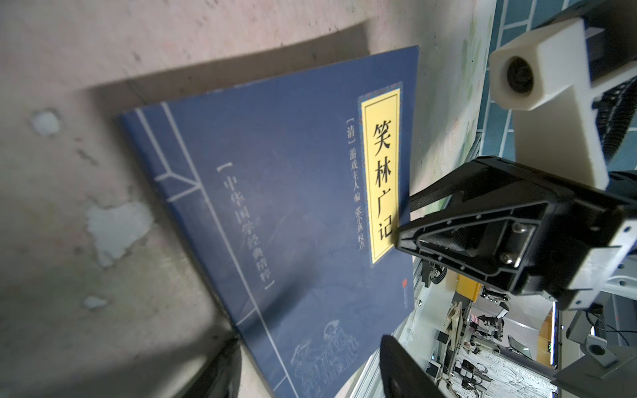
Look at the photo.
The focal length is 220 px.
- In the wrist-mounted camera's frame, is an up or a down shift needed to point at the navy book @ (275, 161)?
= up
- Compute the displacement from the fingertips to the yellow title label @ (381, 108) in the end-effector frame. Answer in cm. No need to be exact.
= 4 right, 8 up, 5 forward
- Does the navy book @ (275, 161) lie left or right of the jaws?
= left
